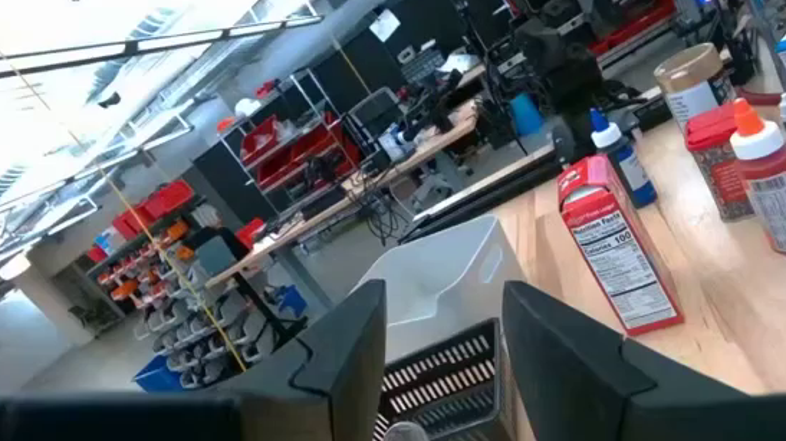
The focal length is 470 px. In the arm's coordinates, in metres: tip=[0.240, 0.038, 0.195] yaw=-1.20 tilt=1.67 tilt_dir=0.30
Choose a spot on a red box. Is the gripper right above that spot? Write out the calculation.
Red box: at (612, 240)
Where the gripper would land: below the image
Error right in the image ≈ 0.092 m
Error up in the image ≈ 0.209 m
Image right, in the arm's axes = (cos(yaw), sin(yaw)) = (cos(-1.20), sin(-1.20)) = (0.362, -0.932)
Image up, in the arm's axes = (-sin(yaw), cos(yaw)) = (0.932, 0.362)
Move = error right * image right + error up * image up = 0.092 * (0.362, -0.932) + 0.209 * (0.932, 0.362) = (0.228, -0.010) m
New position = tip + move = (0.240, 0.038) + (0.228, -0.010) = (0.468, 0.028) m
Distance to move = sqrt(0.228^2 + (-0.010)^2) = 0.228 m
Lined up (within 0.02 m)? 0.228 >= 0.02, so no
